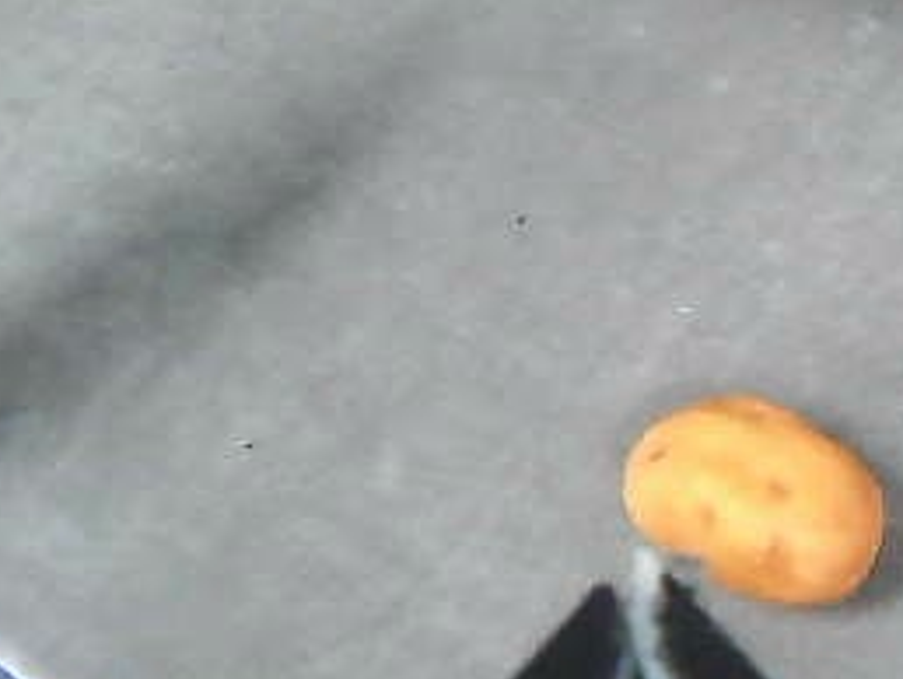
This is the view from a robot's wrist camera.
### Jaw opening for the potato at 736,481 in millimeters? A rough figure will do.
59 mm.

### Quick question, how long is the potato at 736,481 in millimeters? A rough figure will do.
87 mm.

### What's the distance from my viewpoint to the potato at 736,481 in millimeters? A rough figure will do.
509 mm.

